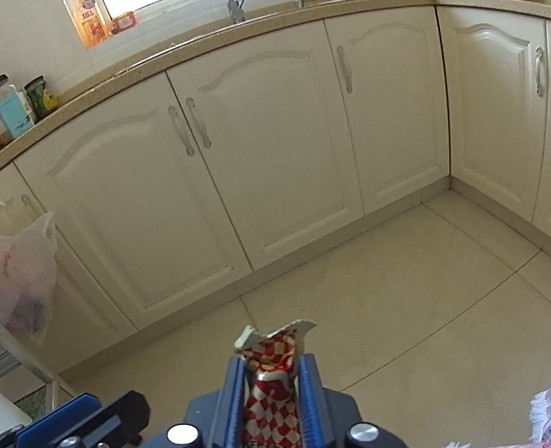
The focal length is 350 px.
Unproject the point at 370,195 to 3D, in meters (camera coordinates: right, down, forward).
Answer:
(0.317, -0.100, 1.133)

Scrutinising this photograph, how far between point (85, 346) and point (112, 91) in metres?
0.793

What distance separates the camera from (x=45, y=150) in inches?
26.49

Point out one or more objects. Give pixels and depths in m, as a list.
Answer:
- red-and-white checked sachet (273, 399): 0.100 m

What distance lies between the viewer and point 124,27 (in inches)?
42.44

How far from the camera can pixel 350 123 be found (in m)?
0.971

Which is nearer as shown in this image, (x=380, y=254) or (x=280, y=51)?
(x=280, y=51)

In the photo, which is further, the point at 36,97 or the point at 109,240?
the point at 36,97

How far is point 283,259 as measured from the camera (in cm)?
111.8

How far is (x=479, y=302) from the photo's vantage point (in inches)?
33.47

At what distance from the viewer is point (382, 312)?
928mm

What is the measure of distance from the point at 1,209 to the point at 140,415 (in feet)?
2.604

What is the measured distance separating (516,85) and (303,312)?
94.2 centimetres

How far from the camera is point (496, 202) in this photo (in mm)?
1057

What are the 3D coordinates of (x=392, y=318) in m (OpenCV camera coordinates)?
(0.328, 0.253, 0.903)

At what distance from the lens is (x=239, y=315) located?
106.6 cm

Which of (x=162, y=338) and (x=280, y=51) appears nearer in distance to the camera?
(x=280, y=51)

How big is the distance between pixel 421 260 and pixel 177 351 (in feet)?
2.730
